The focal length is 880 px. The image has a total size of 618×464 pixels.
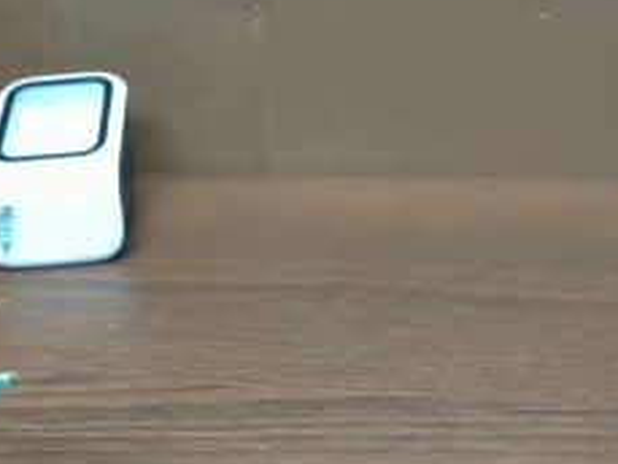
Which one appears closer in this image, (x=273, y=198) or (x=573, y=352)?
(x=573, y=352)

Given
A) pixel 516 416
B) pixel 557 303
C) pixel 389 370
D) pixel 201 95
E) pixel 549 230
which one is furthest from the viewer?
pixel 201 95

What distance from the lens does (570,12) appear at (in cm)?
56.7

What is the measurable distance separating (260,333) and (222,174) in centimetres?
22.9

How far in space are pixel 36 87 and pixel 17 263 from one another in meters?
0.126

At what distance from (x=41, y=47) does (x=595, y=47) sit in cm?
39.6

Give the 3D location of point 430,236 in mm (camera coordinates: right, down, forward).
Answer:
(76, 2, 554)

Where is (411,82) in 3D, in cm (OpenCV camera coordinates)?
(7.1, -10.4, 60.9)

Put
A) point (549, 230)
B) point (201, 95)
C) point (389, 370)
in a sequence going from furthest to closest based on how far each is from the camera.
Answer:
point (201, 95) → point (549, 230) → point (389, 370)

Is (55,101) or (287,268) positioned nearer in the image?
(287,268)

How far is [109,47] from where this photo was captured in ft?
2.104

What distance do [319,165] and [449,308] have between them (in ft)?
0.679

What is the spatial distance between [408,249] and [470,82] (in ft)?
0.450

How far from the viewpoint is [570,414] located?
1.286 feet

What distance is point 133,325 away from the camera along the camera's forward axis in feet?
1.582

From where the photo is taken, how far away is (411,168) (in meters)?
0.637

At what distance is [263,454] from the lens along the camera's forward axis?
381mm

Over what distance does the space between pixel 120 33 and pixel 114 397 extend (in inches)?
12.26

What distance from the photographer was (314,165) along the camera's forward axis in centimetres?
65.1

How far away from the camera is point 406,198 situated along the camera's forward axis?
0.606 metres

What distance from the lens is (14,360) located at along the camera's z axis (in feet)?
1.504

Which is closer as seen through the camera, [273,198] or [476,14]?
[476,14]

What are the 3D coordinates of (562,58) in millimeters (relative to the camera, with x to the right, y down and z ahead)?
(168, -115, 581)
